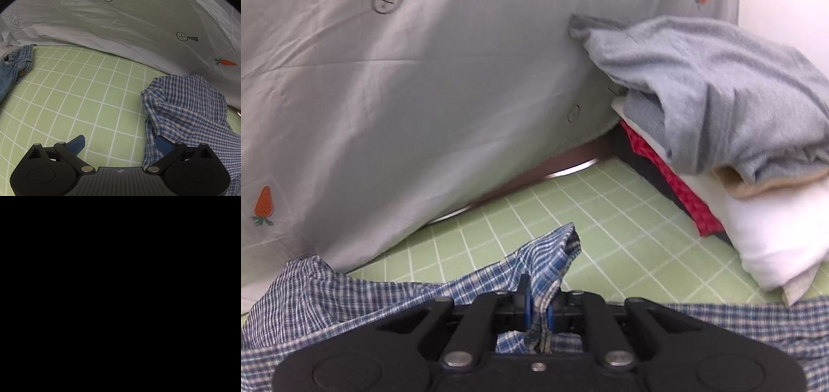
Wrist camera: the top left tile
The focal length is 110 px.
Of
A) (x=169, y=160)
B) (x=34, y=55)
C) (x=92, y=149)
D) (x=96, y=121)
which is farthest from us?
(x=34, y=55)

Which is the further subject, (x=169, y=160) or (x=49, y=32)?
(x=49, y=32)

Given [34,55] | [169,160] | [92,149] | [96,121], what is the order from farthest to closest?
[34,55] > [96,121] > [92,149] > [169,160]

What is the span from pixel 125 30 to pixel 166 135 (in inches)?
10.18

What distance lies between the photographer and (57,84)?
0.22 m

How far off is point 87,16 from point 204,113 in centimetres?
38.7

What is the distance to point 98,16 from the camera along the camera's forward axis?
20.7cm

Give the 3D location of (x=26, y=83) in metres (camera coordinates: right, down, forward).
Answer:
(-0.239, -0.064, 0.202)

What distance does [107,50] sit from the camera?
0.28 m

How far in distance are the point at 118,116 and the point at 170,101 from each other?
0.362ft

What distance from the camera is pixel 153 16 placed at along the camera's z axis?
172 millimetres

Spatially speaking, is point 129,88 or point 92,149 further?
point 129,88

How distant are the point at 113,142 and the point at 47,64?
0.26 meters

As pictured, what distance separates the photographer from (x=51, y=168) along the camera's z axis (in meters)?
0.05

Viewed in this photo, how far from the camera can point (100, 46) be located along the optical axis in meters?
0.28

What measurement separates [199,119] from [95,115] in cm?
21.2

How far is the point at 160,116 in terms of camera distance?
19.5cm

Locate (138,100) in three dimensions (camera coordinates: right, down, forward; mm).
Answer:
(39, -20, 242)

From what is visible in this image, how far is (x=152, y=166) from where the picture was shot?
0.205 ft

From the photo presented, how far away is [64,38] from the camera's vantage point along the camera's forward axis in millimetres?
264

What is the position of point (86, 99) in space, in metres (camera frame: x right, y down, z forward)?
(-0.069, -0.020, 0.217)

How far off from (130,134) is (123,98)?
0.08 metres

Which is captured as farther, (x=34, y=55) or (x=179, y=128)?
(x=34, y=55)
